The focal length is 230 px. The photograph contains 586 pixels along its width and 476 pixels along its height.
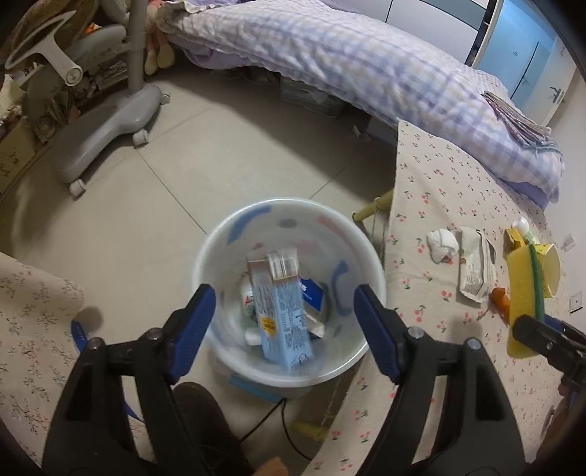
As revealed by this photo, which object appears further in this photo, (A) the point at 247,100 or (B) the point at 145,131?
(A) the point at 247,100

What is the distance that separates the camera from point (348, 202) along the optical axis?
2.113 feet

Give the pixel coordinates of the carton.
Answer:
[282,315]

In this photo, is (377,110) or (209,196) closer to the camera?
(377,110)

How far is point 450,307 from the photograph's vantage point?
0.183 m

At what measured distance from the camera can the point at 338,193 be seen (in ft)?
2.146

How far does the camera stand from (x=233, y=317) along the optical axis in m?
0.319

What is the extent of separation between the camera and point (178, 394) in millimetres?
313

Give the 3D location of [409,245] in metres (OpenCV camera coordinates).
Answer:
(0.140, 0.017, 0.224)

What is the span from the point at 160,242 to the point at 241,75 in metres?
0.926

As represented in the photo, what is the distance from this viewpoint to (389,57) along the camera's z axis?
1.230 feet

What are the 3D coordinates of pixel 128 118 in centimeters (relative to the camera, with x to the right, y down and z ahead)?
(-58.5, -42.0, 61.8)

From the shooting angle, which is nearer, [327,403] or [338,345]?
[338,345]

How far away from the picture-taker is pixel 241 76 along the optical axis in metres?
0.940

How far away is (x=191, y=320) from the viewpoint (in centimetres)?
8.1

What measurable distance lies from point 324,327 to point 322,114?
83.3 centimetres

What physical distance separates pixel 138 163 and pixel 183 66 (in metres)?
0.880

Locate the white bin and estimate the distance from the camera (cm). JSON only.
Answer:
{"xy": [219, 249], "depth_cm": 22.3}

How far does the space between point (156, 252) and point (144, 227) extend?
0.091 meters
